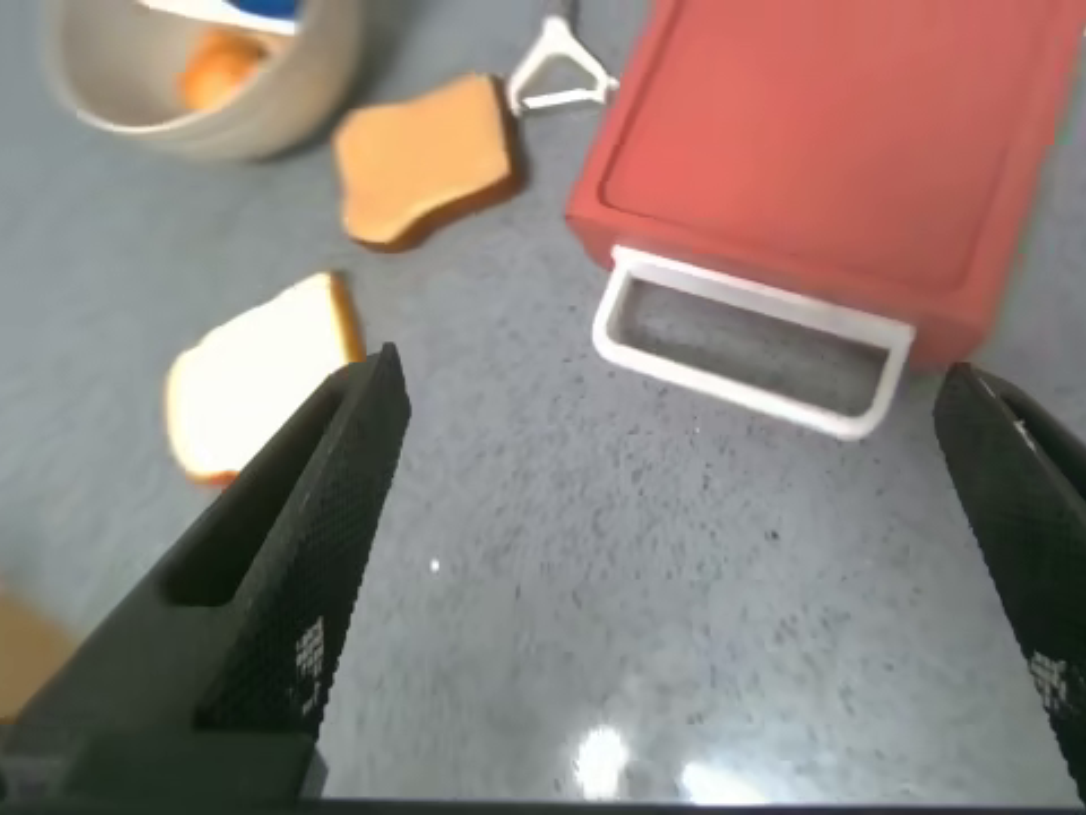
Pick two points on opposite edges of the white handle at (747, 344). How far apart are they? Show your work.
Real size ~ 14.9 cm
Edge pixels: (601, 304), (897, 387)
Size in the image = sqrt((897 - 601)**2 + (387 - 304)**2) = 307 px
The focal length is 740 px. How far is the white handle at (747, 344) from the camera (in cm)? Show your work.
Depth = focal length * real size / size in the image = 740 * 14.9 / 307 = 35.9 cm
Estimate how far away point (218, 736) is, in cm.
6.2
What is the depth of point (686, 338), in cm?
40.9
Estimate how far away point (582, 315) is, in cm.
42.7
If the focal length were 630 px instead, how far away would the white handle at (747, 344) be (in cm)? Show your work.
Depth = focal length * real size / size in the image = 630 * 14.9 / 307 = 30.6 cm
